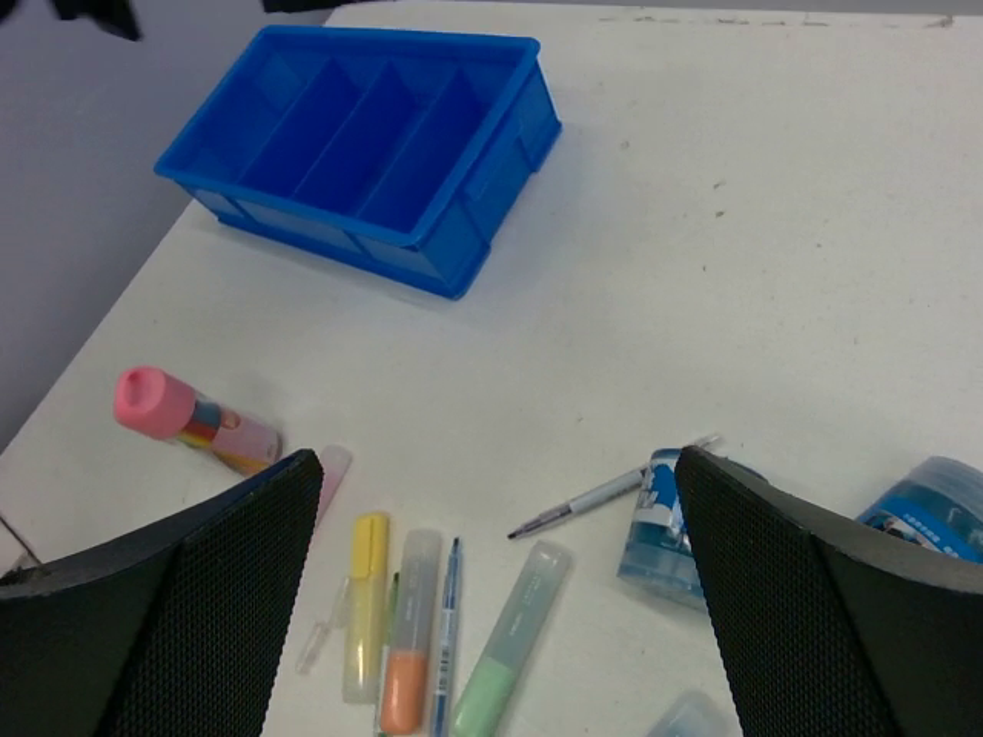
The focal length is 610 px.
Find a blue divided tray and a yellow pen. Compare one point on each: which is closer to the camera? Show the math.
Blue divided tray: pixel (374, 149), depth: about 57.0 cm
Yellow pen: pixel (370, 541), depth: about 40.5 cm
Depths: 40.5 < 57.0
Closer to the camera: yellow pen
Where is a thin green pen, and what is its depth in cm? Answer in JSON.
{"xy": [393, 590], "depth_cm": 39.5}
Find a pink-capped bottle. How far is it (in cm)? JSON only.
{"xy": [155, 406], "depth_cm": 38.0}
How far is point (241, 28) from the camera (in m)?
0.711
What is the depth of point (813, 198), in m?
0.413
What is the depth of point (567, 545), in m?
0.372
